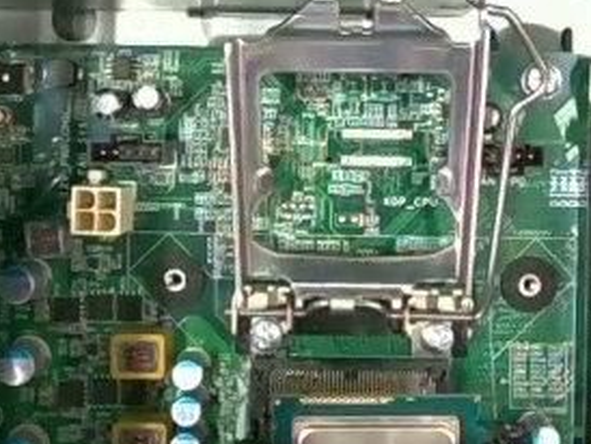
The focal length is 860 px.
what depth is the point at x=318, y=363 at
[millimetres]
183 mm.
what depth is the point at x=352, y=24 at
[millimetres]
155 mm.
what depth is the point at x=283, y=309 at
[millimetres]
180 mm.
